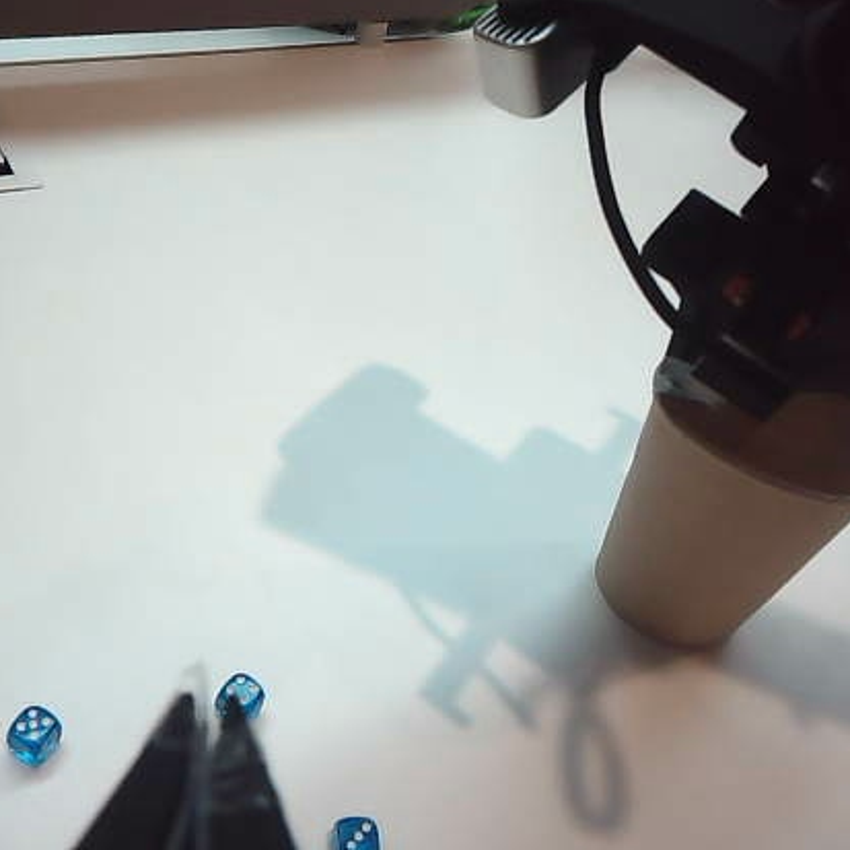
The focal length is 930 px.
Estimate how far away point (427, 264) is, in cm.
51.1
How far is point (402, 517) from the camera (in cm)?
36.6
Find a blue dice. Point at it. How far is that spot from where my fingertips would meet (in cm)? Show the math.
Where the fingertips would meet: pixel (204, 733), depth ~ 9.5 cm
Blue dice: pixel (33, 733), depth ~ 26.8 cm
Ahead = object depth - fingertip depth = 26.8 - 9.5 = 17.3 cm
Right of the fingertips ~ -6.5 cm
Down from the fingertips ~ 6.9 cm
Distance = sqrt(ahead**2 + right**2 + down**2) = sqrt(17.3**2 + (-6.5)**2 + 6.9**2) = 19.7 cm
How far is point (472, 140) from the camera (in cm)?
63.7
